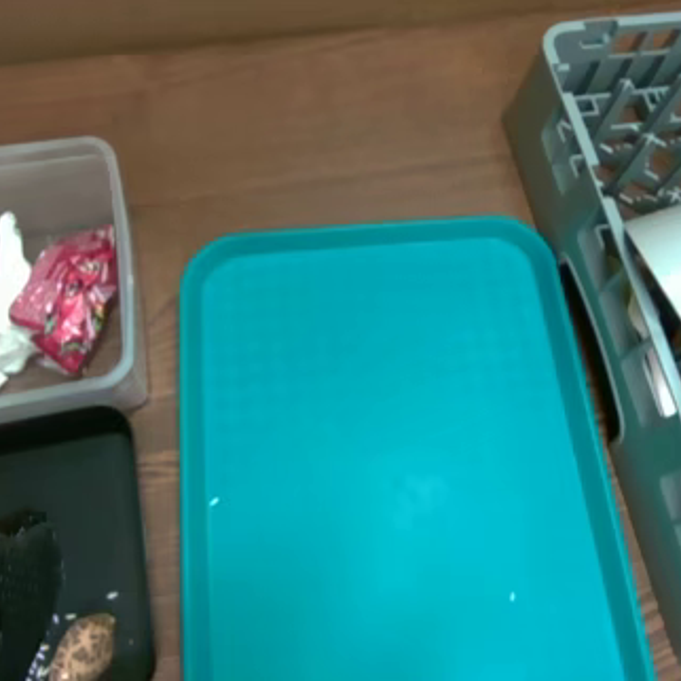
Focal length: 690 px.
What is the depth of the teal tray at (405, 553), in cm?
50.3
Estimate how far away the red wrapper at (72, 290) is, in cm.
46.3
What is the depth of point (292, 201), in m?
0.588
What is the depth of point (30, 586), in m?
0.089
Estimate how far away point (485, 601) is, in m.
0.472
